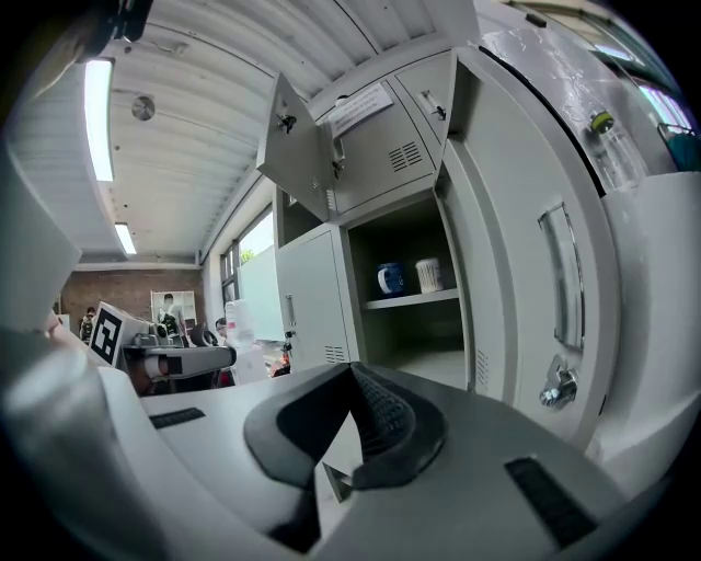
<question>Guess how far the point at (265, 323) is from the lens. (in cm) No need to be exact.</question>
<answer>222 centimetres</answer>
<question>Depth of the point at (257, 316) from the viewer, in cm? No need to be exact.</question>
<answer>234 centimetres</answer>
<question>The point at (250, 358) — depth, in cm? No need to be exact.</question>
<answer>131 centimetres</answer>
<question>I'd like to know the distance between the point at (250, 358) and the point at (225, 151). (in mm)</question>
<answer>2171 millimetres</answer>
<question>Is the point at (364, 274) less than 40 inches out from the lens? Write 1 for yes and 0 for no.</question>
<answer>1</answer>
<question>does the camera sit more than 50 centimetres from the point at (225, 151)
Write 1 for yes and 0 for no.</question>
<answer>1</answer>
